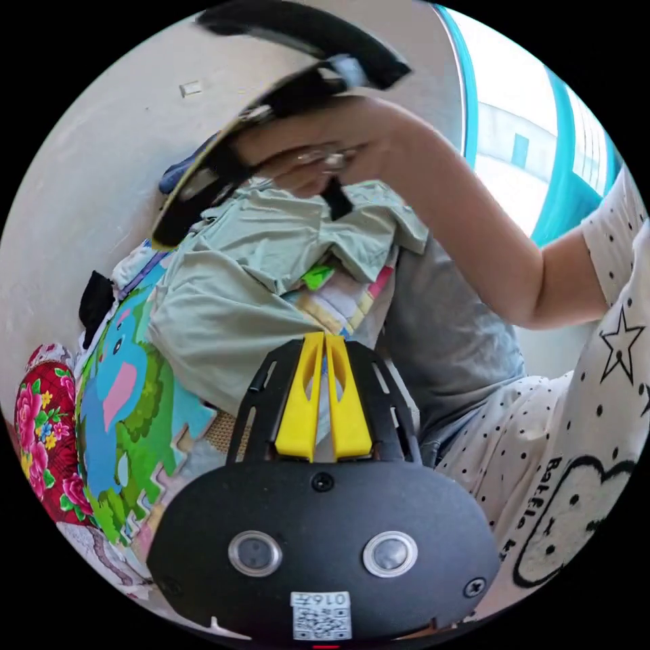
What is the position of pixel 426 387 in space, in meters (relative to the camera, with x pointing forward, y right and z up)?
(0.323, 0.184, -0.104)

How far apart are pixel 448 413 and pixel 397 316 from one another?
7.92 inches

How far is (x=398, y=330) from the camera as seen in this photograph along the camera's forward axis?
1.132ft

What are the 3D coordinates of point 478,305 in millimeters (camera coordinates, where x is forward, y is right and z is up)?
(237, 227, 40)

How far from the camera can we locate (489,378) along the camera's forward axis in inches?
9.23

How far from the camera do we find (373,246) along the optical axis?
10.49 inches

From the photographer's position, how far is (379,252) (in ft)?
0.885

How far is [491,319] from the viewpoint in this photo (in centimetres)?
23.1

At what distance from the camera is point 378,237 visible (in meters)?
0.275

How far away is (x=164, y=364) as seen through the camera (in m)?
0.187

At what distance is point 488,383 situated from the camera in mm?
236

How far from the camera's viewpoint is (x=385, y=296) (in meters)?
0.309

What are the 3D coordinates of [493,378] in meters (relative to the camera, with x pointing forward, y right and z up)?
(0.232, 0.261, -0.074)
